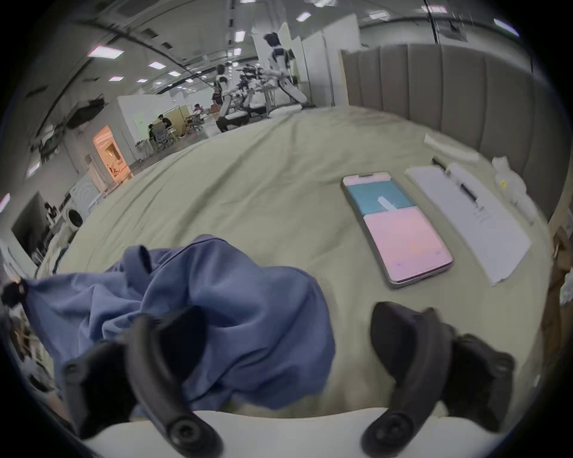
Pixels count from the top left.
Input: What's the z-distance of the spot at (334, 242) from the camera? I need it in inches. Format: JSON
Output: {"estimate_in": 6.3}
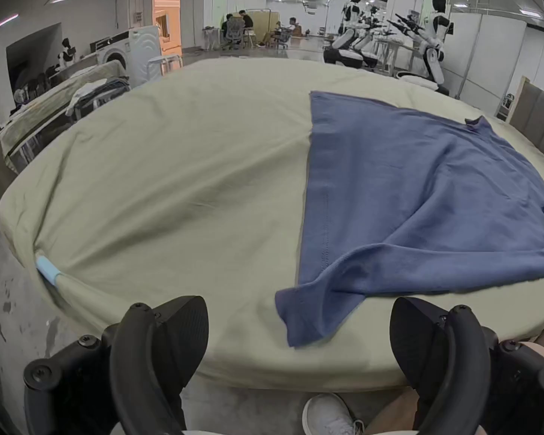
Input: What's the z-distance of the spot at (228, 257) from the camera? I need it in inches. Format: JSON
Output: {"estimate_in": 6.0}
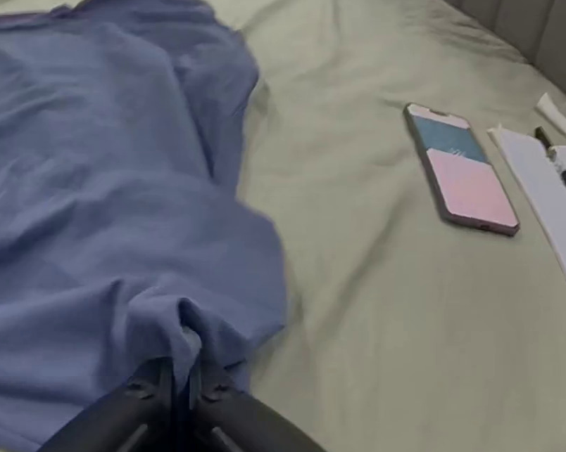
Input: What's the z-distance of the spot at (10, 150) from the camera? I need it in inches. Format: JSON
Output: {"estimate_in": 8.5}
